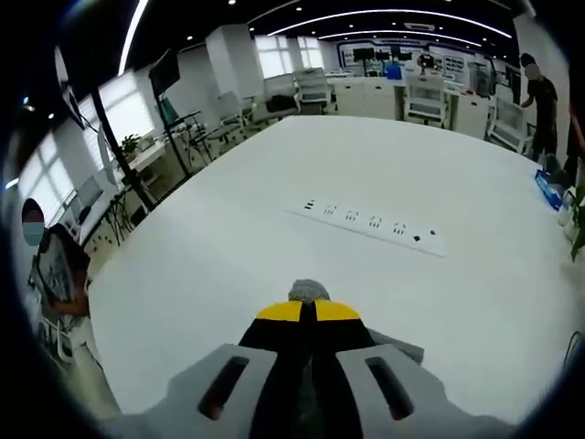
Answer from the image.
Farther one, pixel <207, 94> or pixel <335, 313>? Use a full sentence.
Checking pixel <207, 94> against pixel <335, 313>, the farther from the camera turns out to be pixel <207, 94>.
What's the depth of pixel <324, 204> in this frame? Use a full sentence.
The camera is separated from pixel <324, 204> by 0.37 m.
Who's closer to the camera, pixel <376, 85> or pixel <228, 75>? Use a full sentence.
Looking at pixel <376, 85> and pixel <228, 75>, the camera sits closer to pixel <376, 85>.
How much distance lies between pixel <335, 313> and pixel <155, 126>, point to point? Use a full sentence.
The direct distance between pixel <335, 313> and pixel <155, 126> works out to 4.50 m.
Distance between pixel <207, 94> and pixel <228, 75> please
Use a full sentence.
Going straight from pixel <207, 94> to pixel <228, 75> covers 0.80 m.
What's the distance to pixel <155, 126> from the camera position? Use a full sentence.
From where the picture was taken, pixel <155, 126> is about 2.83 m away.
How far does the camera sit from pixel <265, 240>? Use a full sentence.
In this image, the depth of pixel <265, 240> is roughly 0.33 m.
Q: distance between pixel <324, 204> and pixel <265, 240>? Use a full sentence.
The vector from pixel <324, 204> to pixel <265, 240> has a length of 0.13 m.
